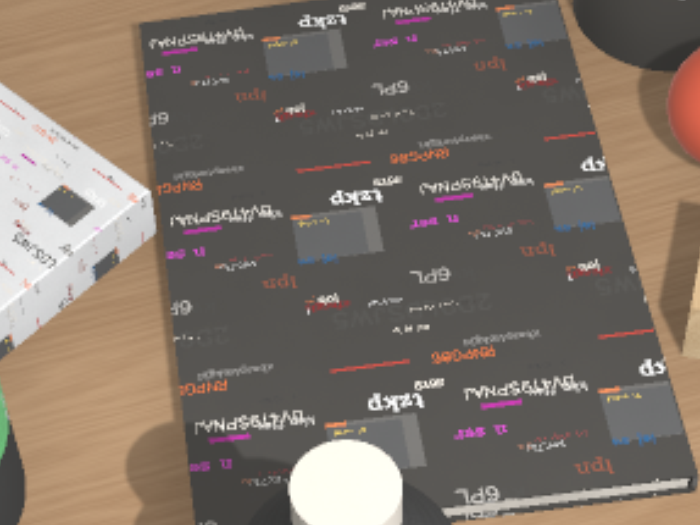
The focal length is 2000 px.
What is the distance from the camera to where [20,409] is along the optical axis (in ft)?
2.346

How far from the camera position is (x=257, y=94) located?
2.606 ft

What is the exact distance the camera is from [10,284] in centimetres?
71.8

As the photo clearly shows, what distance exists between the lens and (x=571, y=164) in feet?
2.516

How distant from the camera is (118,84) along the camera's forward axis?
815 mm

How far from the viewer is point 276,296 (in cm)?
73.1

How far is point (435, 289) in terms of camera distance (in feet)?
2.399
